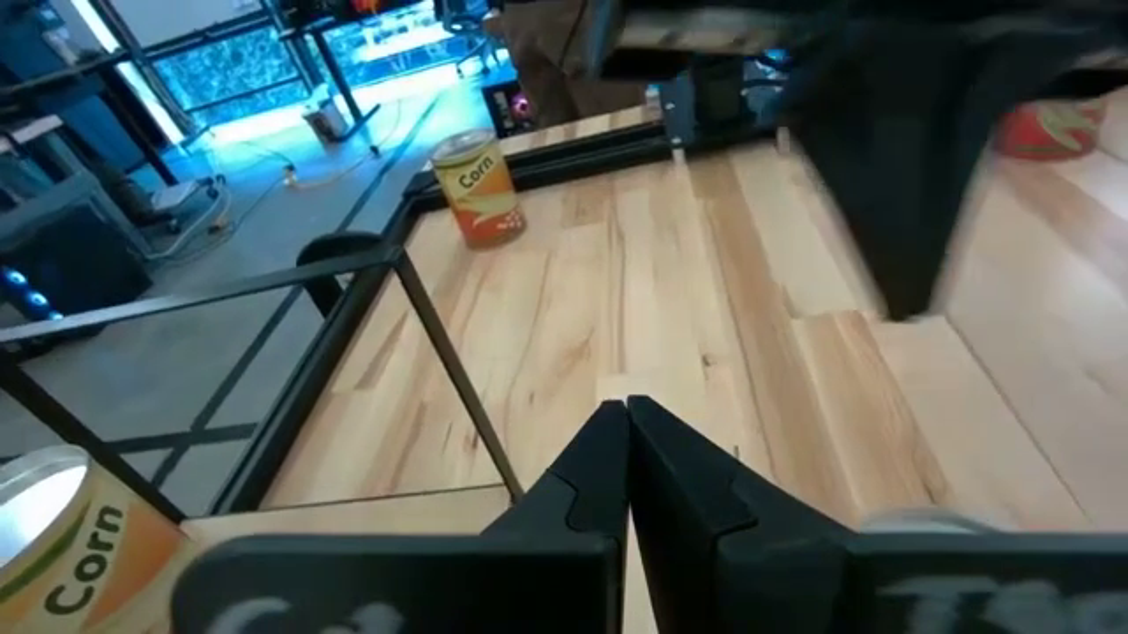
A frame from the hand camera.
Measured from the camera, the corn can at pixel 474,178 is fifty-three centimetres away.
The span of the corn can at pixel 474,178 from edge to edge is six centimetres.
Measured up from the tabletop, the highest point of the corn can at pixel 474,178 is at ten centimetres.
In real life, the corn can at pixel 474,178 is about eleven centimetres long.
